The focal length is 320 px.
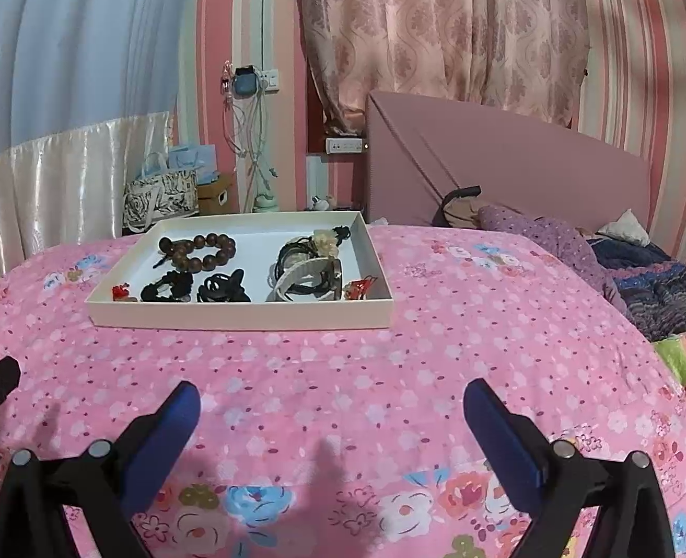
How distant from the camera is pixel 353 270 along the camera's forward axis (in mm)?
409

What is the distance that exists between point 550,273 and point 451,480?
37.5 centimetres

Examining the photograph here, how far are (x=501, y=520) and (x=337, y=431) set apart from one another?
132 millimetres

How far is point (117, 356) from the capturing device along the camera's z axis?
0.253 meters

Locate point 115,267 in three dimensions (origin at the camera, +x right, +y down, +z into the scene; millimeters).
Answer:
(-289, -17, 336)

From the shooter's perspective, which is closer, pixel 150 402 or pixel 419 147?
pixel 150 402

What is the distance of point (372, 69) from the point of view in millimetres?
1074

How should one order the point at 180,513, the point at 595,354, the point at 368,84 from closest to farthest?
the point at 180,513 → the point at 595,354 → the point at 368,84

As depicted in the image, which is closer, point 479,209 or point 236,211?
point 479,209

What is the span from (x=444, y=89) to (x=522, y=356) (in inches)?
49.90

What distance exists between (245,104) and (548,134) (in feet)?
4.548

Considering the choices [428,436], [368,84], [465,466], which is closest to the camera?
[465,466]

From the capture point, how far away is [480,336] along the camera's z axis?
0.972ft

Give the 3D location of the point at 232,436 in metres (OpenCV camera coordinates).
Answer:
(-0.077, 0.112, 0.199)

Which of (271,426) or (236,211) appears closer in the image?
(271,426)

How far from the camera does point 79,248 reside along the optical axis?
0.454 m

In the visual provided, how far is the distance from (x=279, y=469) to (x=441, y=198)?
123.6 cm

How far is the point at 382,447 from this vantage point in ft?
0.650

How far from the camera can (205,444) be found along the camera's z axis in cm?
19.0

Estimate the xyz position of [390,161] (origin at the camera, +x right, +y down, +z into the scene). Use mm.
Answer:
(184, -449, 1166)

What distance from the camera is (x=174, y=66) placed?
954mm

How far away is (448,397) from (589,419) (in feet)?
0.453

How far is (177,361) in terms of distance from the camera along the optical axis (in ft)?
0.847
